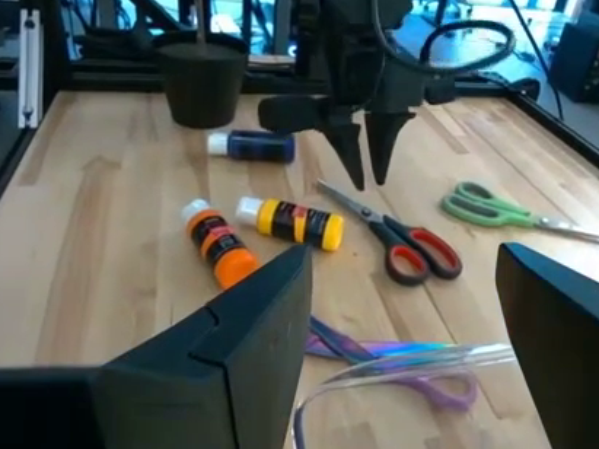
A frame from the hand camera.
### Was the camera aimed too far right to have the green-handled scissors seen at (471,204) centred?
No

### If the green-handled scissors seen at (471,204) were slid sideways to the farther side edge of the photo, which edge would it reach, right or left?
Left

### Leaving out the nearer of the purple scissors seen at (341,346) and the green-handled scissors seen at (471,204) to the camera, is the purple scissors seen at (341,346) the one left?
No

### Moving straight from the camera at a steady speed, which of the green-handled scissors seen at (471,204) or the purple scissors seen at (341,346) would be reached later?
The green-handled scissors

